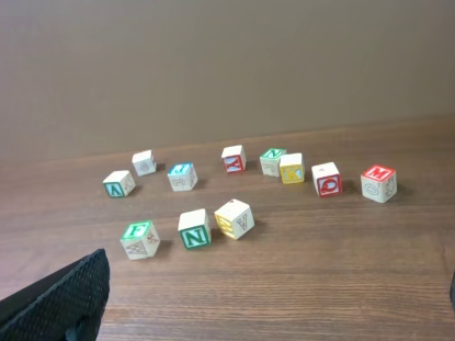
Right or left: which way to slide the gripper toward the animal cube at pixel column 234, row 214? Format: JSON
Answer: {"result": "left"}
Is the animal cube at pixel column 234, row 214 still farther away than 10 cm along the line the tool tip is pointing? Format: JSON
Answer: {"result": true}
